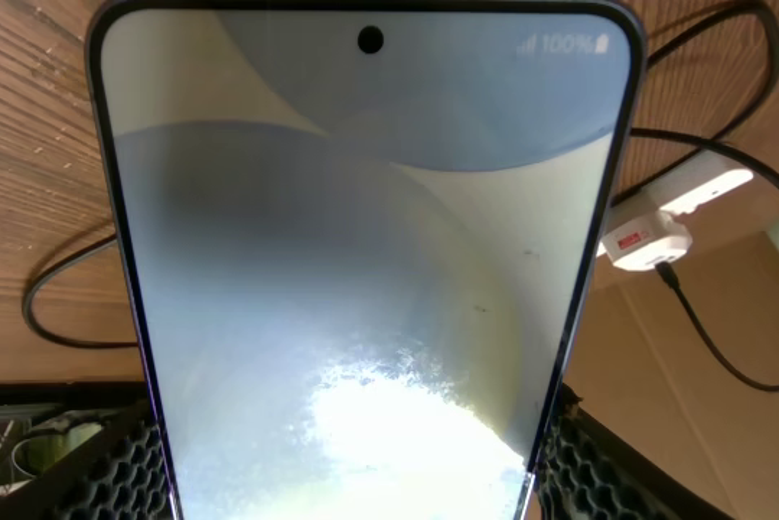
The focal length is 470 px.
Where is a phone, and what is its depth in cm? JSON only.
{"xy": [362, 149], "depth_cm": 6.8}
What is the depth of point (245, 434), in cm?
8.9
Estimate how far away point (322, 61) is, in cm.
6.3
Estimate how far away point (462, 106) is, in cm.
6.6
